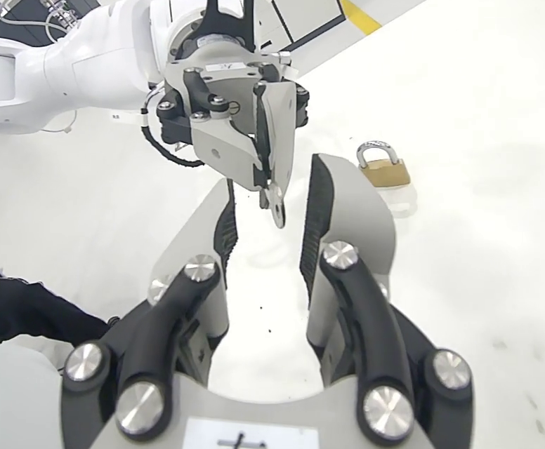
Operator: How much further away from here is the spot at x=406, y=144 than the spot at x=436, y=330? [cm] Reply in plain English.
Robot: Behind the spot at x=436, y=330, at a greater camera distance, sits the spot at x=406, y=144, by 10.5 cm.
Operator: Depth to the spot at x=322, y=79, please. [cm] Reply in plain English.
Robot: In camera coordinates, the spot at x=322, y=79 has a depth of 51.7 cm.
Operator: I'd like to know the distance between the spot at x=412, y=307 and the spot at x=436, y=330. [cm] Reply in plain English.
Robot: As the crow flies, the spot at x=412, y=307 to the spot at x=436, y=330 is 2.4 cm.
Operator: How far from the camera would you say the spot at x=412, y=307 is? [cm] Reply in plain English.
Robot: The spot at x=412, y=307 is at a depth of 28.0 cm.
